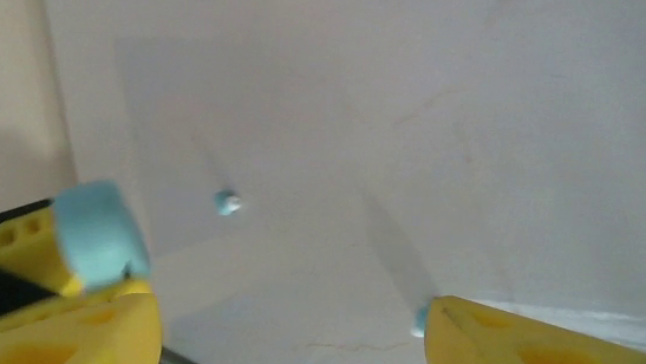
side-to-side offset of the blue bud at 227,202 from fingertips
=> left: 0.053 meters
how much further does the gripper need to advance to be level with the blue bud at 227,202
=> 0.254 meters
